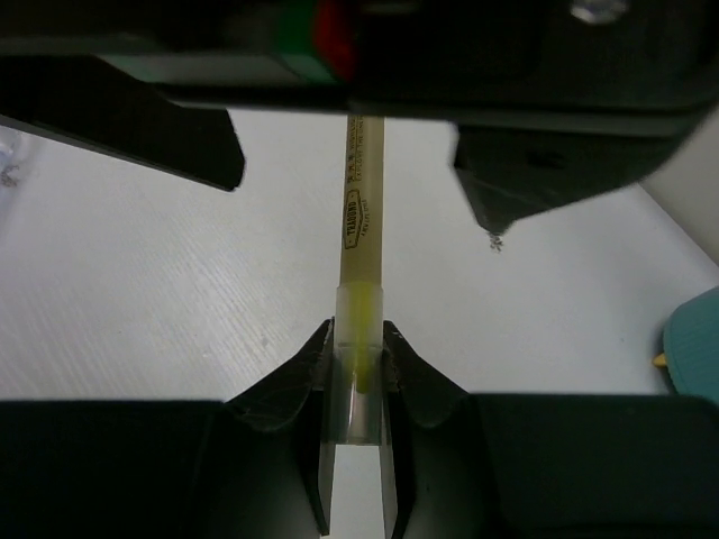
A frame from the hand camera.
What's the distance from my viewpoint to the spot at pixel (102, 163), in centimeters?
29.3
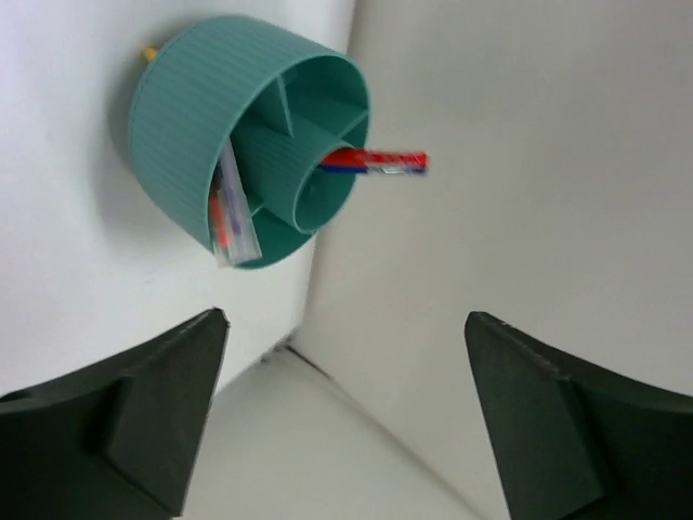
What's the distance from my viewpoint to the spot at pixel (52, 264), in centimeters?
27.5
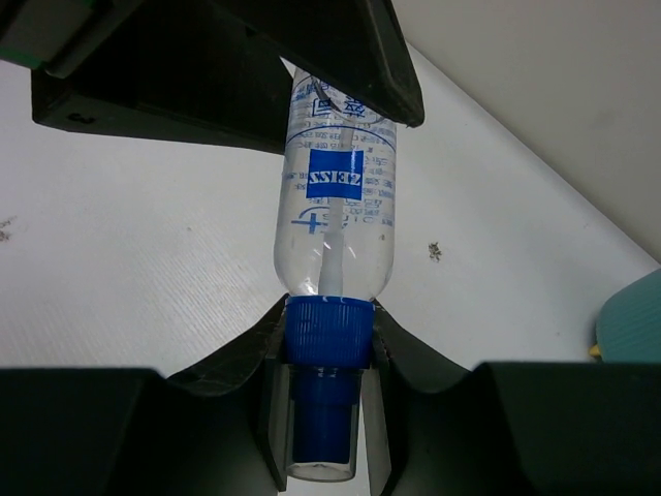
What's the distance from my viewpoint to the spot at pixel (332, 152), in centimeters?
10.8
